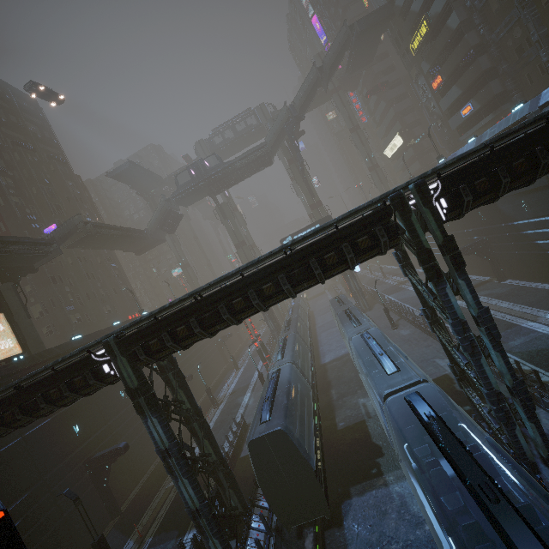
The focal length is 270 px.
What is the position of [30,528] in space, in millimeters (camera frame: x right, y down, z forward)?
(-14781, 15404, 16625)

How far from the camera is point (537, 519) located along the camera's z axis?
619cm

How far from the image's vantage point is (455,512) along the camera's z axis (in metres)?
7.50

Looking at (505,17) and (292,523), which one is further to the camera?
(505,17)

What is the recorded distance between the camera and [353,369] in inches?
1099

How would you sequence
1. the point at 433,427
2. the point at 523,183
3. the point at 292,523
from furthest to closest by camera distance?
the point at 292,523 → the point at 523,183 → the point at 433,427

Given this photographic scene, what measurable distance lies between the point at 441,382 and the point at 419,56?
160 feet

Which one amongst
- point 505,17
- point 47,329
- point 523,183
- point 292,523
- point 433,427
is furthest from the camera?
point 47,329

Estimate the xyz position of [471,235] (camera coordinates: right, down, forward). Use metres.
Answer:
(21.80, -4.32, 30.39)

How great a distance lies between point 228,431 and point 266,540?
13.2 m

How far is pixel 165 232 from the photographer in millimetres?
50969

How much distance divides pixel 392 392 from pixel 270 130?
142 feet

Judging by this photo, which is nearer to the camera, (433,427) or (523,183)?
(433,427)

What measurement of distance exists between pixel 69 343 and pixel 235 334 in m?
38.9

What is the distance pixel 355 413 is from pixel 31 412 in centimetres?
1982

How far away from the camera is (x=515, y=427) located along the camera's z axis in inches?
410

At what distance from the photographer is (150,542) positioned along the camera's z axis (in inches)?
659

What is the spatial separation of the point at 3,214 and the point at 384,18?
60293 millimetres

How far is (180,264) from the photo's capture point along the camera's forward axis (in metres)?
63.8

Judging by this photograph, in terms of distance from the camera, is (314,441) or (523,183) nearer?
(523,183)

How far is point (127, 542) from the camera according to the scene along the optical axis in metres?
17.7

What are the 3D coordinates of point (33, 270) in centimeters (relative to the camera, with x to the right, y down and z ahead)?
(-2486, -40, 2836)

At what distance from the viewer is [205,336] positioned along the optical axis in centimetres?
1147
